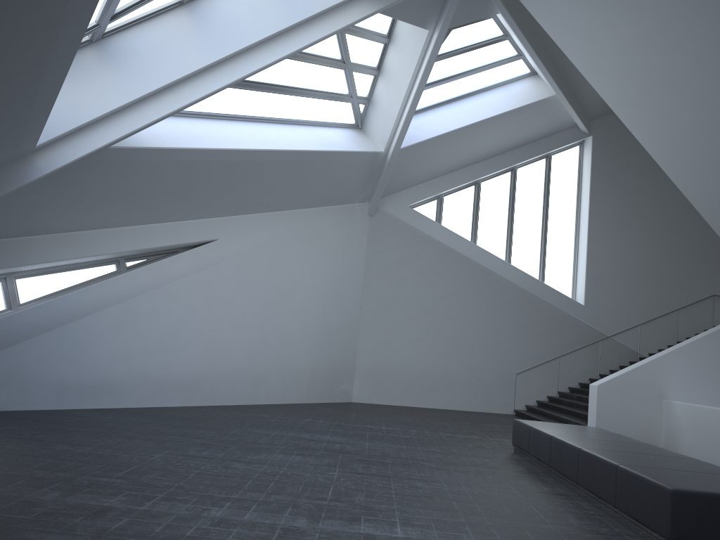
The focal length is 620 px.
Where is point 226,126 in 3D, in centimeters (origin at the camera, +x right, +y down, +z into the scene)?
(-282, -301, 1312)

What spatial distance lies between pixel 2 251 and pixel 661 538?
1008 centimetres

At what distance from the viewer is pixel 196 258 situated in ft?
43.7

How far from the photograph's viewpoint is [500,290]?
19.9 metres

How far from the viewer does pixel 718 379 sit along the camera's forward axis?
1431cm

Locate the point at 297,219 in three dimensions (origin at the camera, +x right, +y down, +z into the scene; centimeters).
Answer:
(-163, -130, 1616)

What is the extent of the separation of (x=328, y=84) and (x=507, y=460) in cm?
963

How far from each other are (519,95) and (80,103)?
529 inches

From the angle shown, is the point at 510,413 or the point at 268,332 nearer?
the point at 268,332

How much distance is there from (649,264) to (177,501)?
1981 centimetres

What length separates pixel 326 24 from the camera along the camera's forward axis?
446 inches

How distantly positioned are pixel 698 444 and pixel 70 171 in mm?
12383

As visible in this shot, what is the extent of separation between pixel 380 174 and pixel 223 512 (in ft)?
44.4

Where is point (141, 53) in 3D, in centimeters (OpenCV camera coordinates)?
(-342, -339, 977)

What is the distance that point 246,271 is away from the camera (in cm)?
1450

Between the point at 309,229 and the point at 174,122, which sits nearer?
the point at 174,122

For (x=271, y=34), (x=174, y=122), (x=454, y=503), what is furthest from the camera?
(x=174, y=122)

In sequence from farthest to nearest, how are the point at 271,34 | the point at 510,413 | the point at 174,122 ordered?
the point at 510,413 → the point at 174,122 → the point at 271,34

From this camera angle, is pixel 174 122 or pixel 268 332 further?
pixel 268 332

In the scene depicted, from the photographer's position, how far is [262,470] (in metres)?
7.25

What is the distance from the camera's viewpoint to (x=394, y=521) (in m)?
5.56

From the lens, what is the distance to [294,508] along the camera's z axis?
5.66m

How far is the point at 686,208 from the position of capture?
72.5ft
